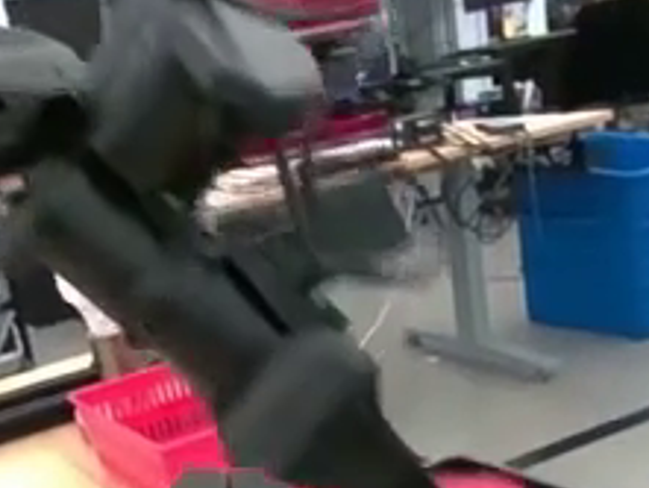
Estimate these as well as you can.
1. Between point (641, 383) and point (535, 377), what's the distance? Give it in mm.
My estimate is 286 mm.
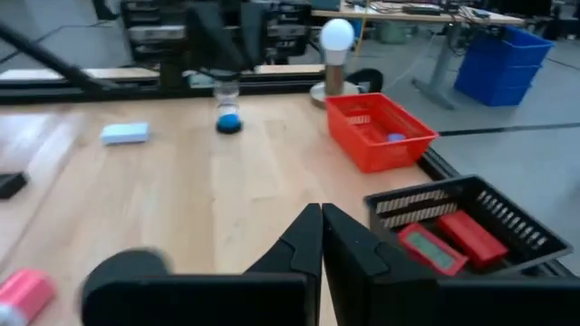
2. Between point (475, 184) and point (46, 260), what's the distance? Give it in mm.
My estimate is 448 mm.
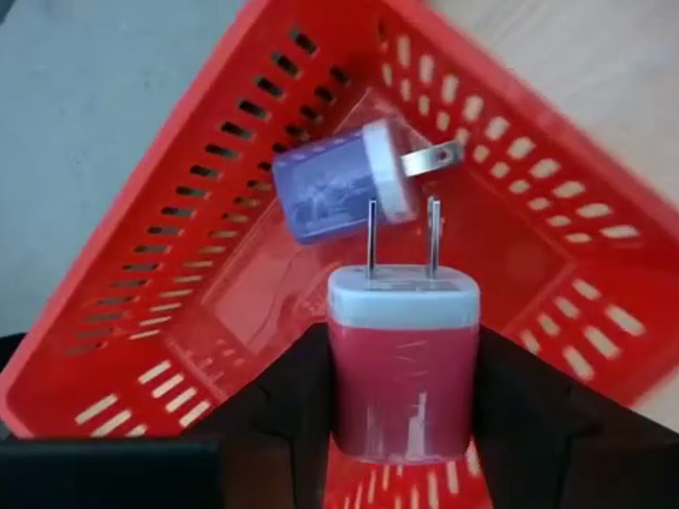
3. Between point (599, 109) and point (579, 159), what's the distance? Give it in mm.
My estimate is 56 mm.
